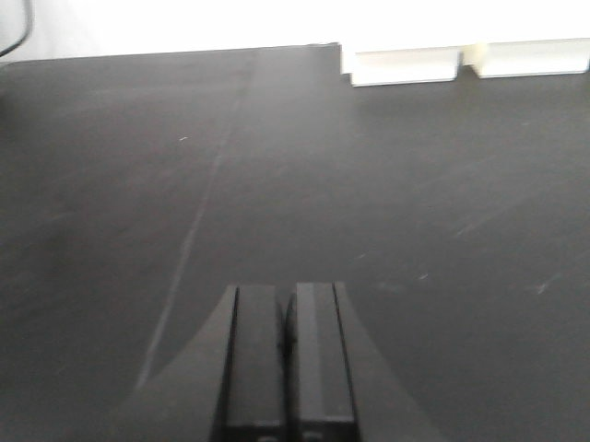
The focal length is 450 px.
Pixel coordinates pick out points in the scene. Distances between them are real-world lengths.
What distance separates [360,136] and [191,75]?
1.079ft

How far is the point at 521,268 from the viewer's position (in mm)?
312

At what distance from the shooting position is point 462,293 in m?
0.297

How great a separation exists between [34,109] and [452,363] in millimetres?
603

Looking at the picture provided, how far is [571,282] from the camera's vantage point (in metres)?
0.299

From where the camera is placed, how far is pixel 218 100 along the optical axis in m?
0.601

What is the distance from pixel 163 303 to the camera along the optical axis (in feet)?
1.020

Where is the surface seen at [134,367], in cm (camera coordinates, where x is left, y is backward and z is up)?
(8.9, -27.0, -9.9)

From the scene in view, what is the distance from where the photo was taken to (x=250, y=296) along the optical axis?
0.346ft

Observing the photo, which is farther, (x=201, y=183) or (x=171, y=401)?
(x=201, y=183)

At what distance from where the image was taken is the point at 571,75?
1.885 ft

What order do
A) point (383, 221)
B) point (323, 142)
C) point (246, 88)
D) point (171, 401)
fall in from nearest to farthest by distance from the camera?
point (171, 401) → point (383, 221) → point (323, 142) → point (246, 88)

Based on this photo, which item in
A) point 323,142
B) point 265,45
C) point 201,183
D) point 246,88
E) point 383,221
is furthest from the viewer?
point 265,45

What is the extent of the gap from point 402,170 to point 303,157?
9.8 cm

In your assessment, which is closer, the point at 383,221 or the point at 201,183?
the point at 383,221

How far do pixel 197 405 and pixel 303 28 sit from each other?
771mm

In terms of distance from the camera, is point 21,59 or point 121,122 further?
point 21,59

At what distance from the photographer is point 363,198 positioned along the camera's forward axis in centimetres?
39.3

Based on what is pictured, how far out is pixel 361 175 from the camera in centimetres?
42.2

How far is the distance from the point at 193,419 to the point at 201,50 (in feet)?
2.612

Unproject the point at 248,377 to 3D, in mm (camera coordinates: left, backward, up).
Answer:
(7, -83, -32)

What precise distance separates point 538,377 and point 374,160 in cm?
24.3

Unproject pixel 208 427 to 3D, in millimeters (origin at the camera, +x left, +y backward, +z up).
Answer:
(11, -65, -32)
